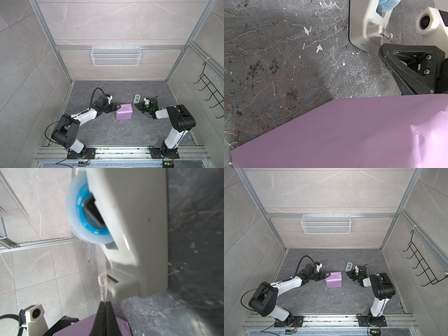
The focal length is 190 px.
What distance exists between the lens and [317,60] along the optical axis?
0.226 meters

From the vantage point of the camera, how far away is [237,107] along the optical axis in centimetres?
15.9

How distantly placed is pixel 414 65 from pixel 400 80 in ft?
0.127

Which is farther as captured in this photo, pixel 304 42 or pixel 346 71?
pixel 346 71

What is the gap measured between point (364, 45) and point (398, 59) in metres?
0.056

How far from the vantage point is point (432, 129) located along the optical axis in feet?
0.356

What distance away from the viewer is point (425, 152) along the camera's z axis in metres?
0.098

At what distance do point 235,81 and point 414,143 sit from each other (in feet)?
0.458

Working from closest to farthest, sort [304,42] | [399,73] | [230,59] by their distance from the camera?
[230,59]
[304,42]
[399,73]

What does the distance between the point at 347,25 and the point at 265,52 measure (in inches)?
5.22

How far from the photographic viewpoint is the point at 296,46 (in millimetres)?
205

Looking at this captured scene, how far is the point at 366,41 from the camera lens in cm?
26.9

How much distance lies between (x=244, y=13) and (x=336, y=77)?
4.86 inches

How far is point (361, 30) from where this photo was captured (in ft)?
0.851

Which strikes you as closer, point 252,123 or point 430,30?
point 252,123

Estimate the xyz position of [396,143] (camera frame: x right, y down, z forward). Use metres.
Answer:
(0.031, 0.028, 0.099)

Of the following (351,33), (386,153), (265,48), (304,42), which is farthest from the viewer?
(351,33)

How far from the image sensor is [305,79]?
21.2 centimetres

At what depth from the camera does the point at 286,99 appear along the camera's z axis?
0.633 ft

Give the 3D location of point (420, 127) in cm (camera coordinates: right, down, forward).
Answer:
(4.6, 2.2, 10.6)

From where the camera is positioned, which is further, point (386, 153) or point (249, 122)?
point (249, 122)

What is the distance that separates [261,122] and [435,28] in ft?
0.873

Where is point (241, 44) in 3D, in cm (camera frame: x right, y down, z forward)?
(-8.0, -3.1, 16.3)
